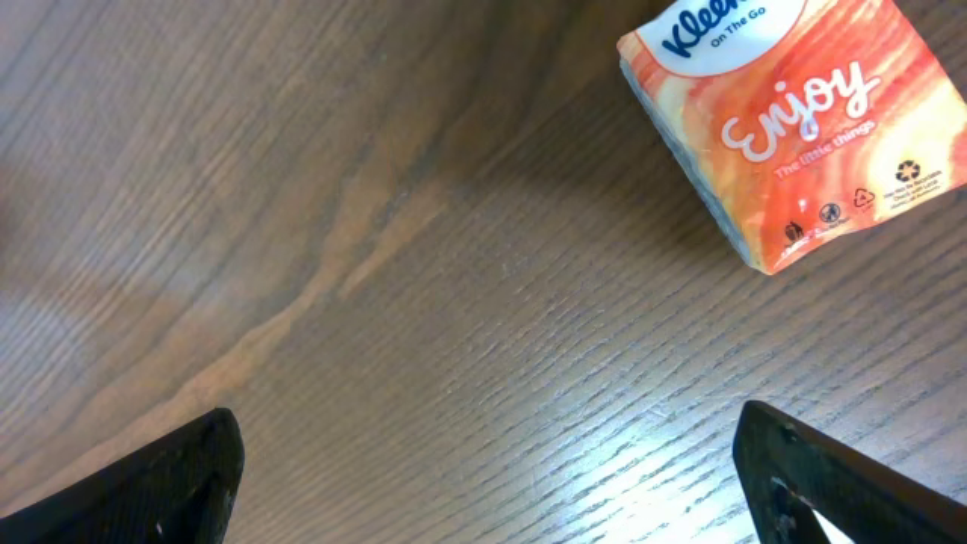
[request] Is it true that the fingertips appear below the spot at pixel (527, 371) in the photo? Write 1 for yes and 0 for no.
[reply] 1
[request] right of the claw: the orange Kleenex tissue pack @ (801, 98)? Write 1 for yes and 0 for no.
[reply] 1
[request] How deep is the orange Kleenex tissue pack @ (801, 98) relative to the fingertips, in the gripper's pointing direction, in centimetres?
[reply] 4.5
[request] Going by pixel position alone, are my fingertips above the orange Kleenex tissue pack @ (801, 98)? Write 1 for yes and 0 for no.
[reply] 0
